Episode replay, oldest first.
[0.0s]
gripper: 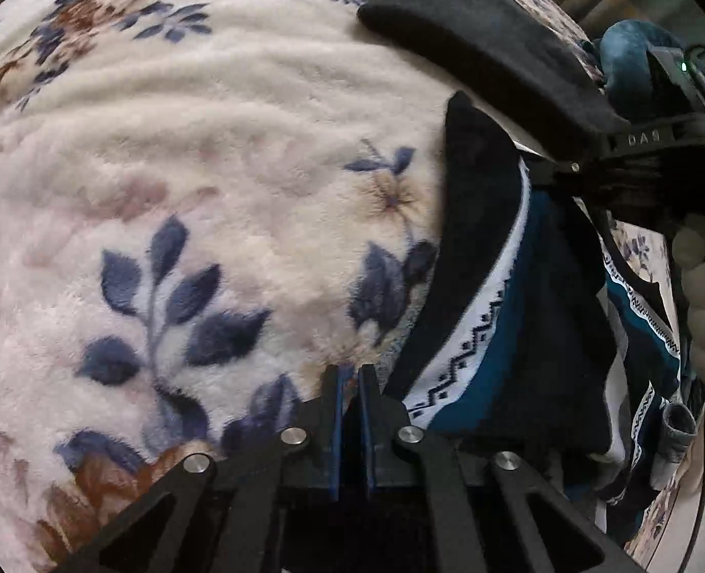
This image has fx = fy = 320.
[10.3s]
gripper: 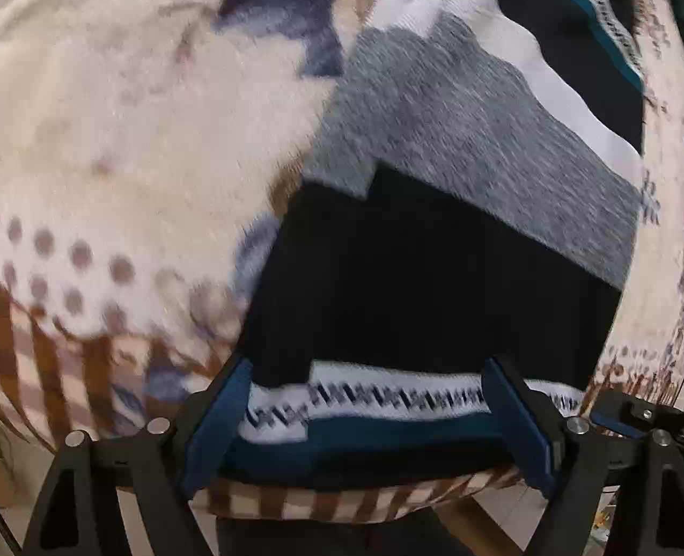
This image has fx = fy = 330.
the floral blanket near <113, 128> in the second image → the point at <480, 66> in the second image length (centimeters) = 16.4
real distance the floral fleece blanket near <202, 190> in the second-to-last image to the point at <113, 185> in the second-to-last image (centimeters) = 4.5
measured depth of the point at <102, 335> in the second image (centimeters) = 11.0
